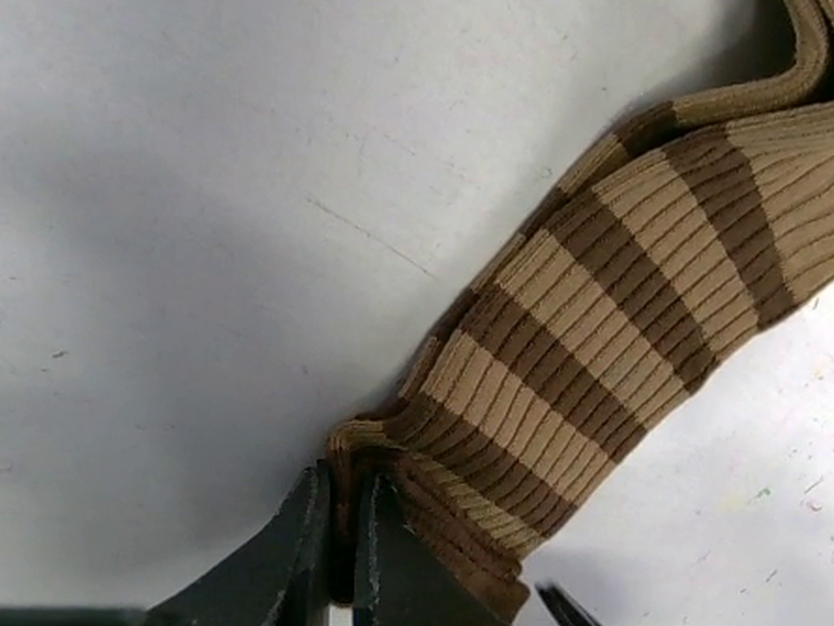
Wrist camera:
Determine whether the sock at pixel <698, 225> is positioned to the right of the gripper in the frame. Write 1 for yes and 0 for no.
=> 1
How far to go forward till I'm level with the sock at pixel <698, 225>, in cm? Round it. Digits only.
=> 4
